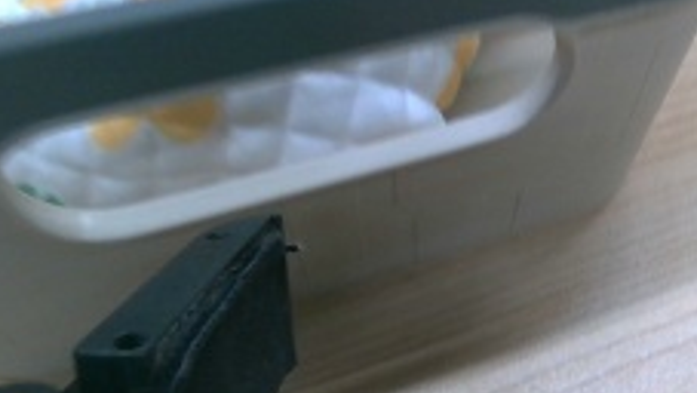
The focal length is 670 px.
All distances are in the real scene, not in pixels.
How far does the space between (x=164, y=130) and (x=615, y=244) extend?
10.9 cm

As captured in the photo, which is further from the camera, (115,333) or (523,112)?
(523,112)

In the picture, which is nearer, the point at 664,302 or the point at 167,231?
the point at 167,231

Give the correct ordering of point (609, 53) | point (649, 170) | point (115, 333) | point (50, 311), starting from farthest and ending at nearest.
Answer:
point (649, 170), point (50, 311), point (609, 53), point (115, 333)

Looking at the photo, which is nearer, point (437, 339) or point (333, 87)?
point (333, 87)

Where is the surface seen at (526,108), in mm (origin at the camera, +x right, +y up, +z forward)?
(32, 16, 116)

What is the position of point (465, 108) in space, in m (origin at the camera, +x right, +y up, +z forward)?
(0.034, 0.025, 0.190)

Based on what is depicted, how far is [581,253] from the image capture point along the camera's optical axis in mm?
160

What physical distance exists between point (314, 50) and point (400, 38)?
0.012 metres

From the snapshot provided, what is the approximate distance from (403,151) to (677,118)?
0.111m

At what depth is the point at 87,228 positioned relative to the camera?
0.374ft

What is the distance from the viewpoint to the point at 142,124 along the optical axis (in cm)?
12.1

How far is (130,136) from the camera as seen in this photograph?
0.122m

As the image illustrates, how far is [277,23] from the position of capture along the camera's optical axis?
0.282 ft

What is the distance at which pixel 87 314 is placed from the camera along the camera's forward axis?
0.137m

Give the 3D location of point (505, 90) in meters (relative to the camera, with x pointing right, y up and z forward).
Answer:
(0.046, 0.031, 0.191)

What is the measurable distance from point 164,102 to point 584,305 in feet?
0.351

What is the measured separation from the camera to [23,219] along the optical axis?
0.106m

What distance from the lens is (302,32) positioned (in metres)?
0.088

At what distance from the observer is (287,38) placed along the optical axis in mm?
88

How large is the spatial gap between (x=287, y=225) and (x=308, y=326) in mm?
42

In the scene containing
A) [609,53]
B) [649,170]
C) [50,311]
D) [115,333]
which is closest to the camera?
[115,333]

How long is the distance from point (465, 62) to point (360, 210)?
0.052m
